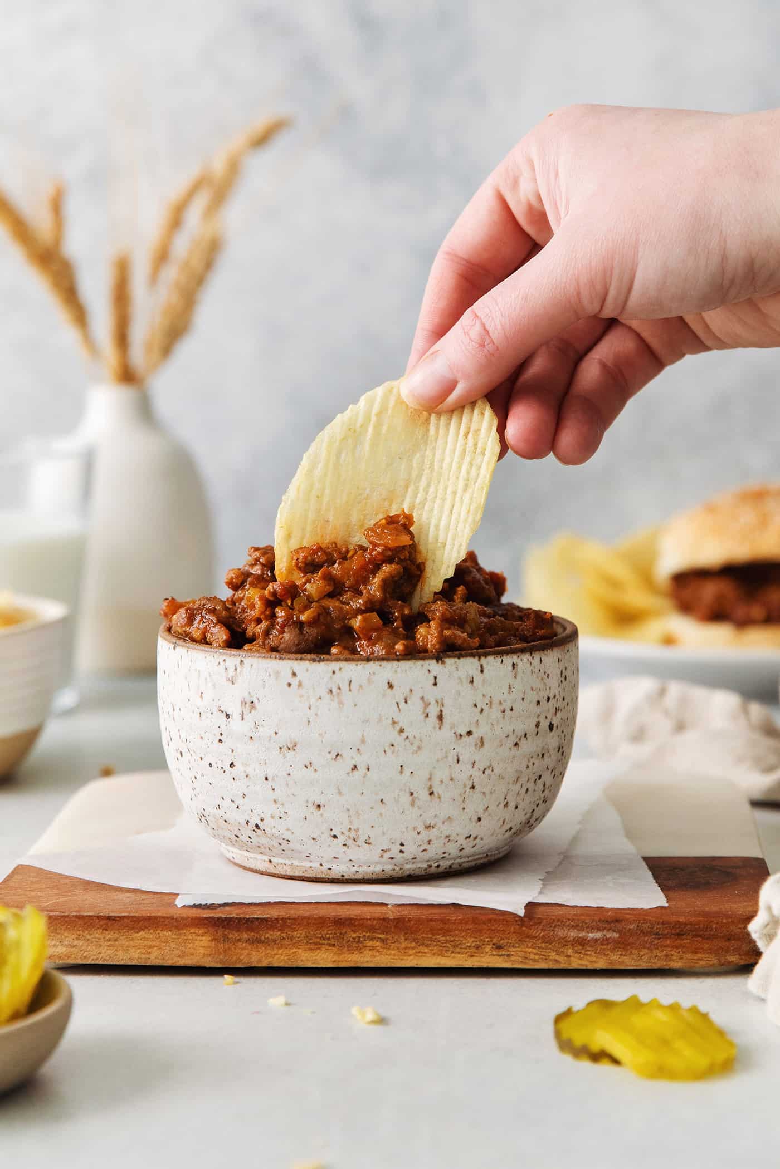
The range from the camera to the green pickle chip near (647, 1039) is 18.5 in.
The range from the camera to the ground beef near (357, 603) is 21.2 in.
The range from the camera to the ridged potato chip near (393, 482) is 22.1 in.
The range from the camera to the small white bowl near (369, 753) is 20.6 in.
The range from the camera to the white parchment paper is 21.6 in.
The range from the camera to the spot at (498, 957) is 20.4 in.
From where the picture was taken, the white ceramic vase is about 37.0 in away.
